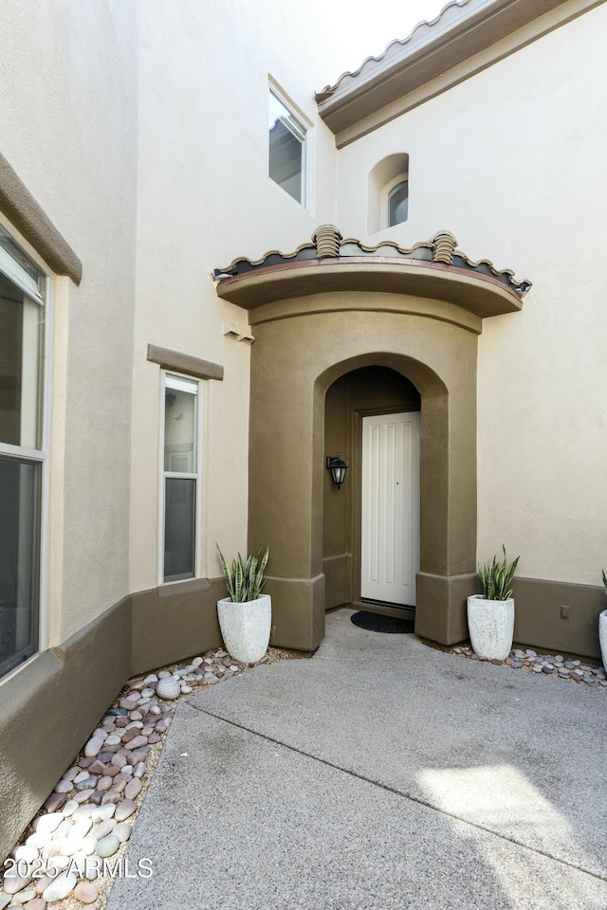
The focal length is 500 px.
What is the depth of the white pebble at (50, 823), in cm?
235.7
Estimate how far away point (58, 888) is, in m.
2.006
